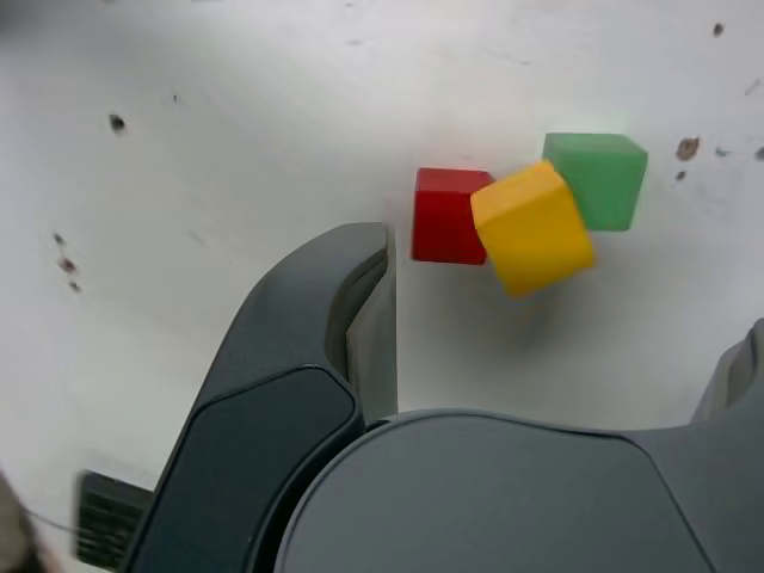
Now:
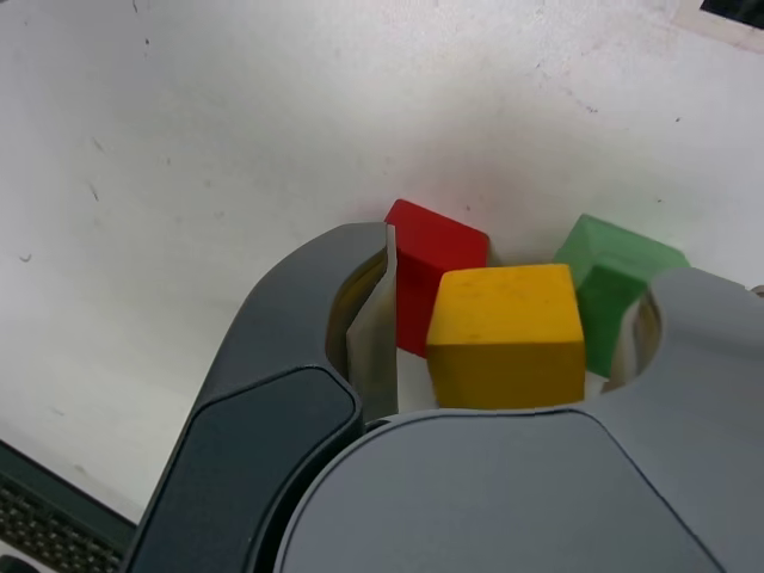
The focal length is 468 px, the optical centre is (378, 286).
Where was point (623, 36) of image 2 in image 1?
[529, 10]
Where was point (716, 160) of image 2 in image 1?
[619, 65]
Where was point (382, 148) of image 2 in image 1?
[398, 137]
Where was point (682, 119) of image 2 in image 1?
[586, 48]
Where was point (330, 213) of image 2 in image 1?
[374, 196]
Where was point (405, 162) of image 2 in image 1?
[416, 141]
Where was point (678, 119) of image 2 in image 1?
[584, 48]
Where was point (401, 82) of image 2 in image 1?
[398, 88]
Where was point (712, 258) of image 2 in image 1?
[646, 131]
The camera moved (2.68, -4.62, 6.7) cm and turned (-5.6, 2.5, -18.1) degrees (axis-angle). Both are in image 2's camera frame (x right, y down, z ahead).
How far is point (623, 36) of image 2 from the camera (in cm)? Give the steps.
Same point in image 1: (529, 10)
Lens distortion: small
With the camera's turn undone = (529, 10) rotated by (5.6, -2.5, 18.1) degrees = (604, 13)
Parallax in y = 13 - 36 = -23 px
Pixels from centre = 13 - 286 = -273 px
Depth = (focal length * move down - pixels from centre * move ahead) / parallax = (468 * (-4.62) - (-273) * 6.7) / (-23) = (-2162.16 - (-1829.1)) / (-23) = -333.06 / (-23) = 14.5 cm
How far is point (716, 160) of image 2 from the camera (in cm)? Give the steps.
Same point in image 1: (619, 65)
Lens distortion: small
With the camera's turn undone = (619, 65) rotated by (5.6, -2.5, 18.1) degrees = (668, 100)
Parallax in y = 100 - 160 = -60 px
Pixels from centre = 100 - 286 = -186 px
Depth = (focal length * move down - pixels from centre * move ahead) / parallax = (468 * (-4.62) - (-186) * 6.7) / (-60) = (-2162.16 - (-1246.2)) / (-60) = -915.96 / (-60) = 15.3 cm
